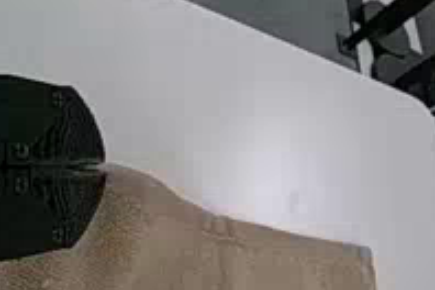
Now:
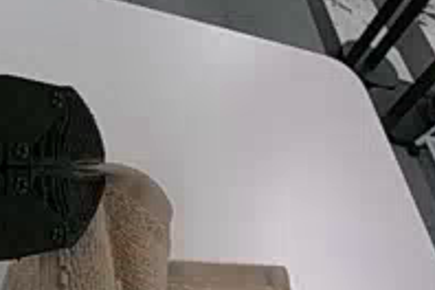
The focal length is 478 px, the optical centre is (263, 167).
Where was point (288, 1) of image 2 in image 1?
out of view
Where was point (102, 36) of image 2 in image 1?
[257, 74]
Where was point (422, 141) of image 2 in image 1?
hidden
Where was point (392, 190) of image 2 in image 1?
out of view
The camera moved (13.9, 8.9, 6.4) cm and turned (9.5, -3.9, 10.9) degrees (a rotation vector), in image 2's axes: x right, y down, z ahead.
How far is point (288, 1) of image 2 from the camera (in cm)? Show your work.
In image 1: out of view, so can't triangulate
Estimated depth ≈ 228.8 cm
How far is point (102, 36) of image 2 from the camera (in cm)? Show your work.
In image 1: (257, 74)
Lens distortion: small
Without the rotation = (257, 74) rotated by (-9.5, 3.9, -10.9) degrees = (280, 154)
Shift in x = 280 - 102 = 178 px
Pixels from centre = 280 - 263 = 17 px
Depth = (focal length · move right - pixels from centre · move ahead) / shift = (478 · 13.9 - 17 · 6.4) / 178 = (6644.2 - 108.8) / 178 = 6535.4 / 178 = 36.7 cm
